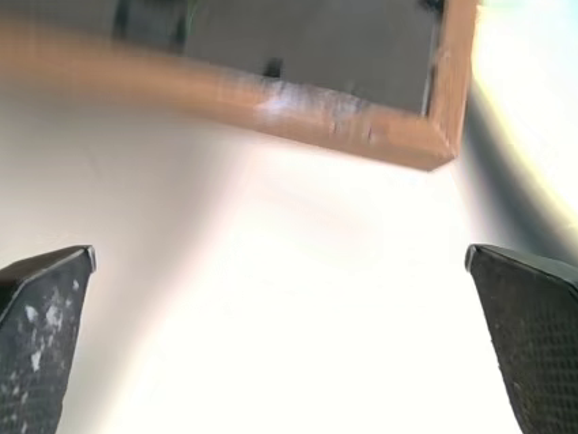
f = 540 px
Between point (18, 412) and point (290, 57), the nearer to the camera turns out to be point (18, 412).
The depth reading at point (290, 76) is 4.9 inches.
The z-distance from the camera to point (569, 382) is 3.0 inches.
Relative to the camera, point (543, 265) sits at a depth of 3.4 inches.
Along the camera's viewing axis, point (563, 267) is 3.4 inches out.
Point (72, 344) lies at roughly 3.5 inches from the camera.
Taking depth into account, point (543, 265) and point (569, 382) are 0.7 inches apart.
